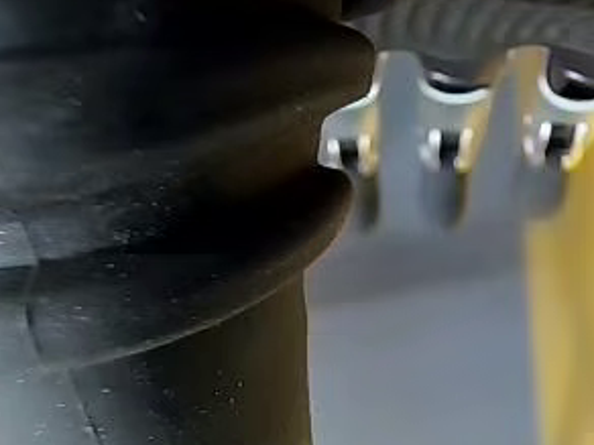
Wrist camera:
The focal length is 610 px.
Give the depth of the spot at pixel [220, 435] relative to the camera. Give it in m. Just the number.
0.08
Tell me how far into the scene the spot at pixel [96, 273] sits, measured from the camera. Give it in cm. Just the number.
6
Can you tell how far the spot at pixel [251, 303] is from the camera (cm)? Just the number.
7
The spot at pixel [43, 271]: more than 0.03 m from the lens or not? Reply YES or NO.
YES.
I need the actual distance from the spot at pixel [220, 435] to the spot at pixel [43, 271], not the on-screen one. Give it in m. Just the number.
0.03
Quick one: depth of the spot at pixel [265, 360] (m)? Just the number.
0.08
